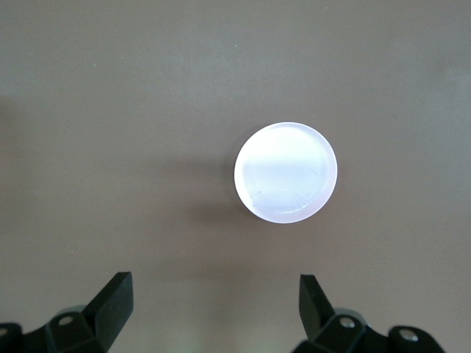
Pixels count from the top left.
Estimate the camera's range to the white plate.
Roughly 51.9 centimeters from the viewpoint.
Is the white plate more than 40 centimeters wide, edge to edge?
no
